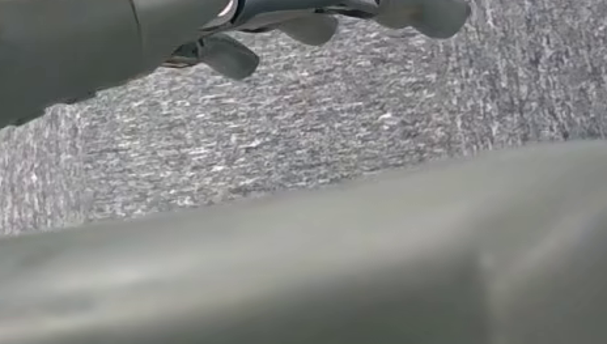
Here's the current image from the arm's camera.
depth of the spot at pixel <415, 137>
Around 22.5 in.
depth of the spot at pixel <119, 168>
Around 24.9 in.
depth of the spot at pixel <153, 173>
Around 24.6 in.
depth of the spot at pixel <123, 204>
Around 24.7 in.
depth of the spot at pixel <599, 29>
Around 21.5 in.
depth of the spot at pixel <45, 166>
Around 25.6 in.
